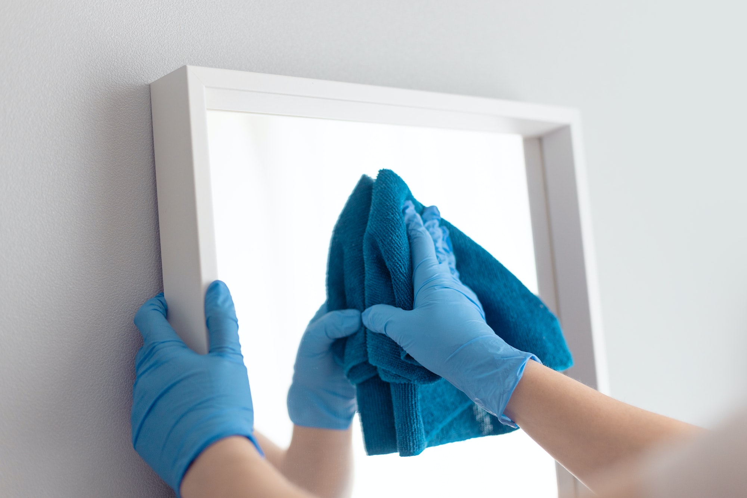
the white mirror frame seen at (374, 107) ↔ point (67, 217) distance: 10.6 inches.
the folded cleaning rag seen at (381, 360) depth value: 21.5 inches.
d(the blue latex glove seen at (449, 322), the folded cleaning rag seen at (381, 360)): 2.5 inches.
camera depth of the white mirror frame seen at (374, 107): 23.5 inches.
point (177, 275) z distance from camera: 20.1 inches.
the blue latex glove seen at (449, 322) depth (from camera): 21.3 inches.
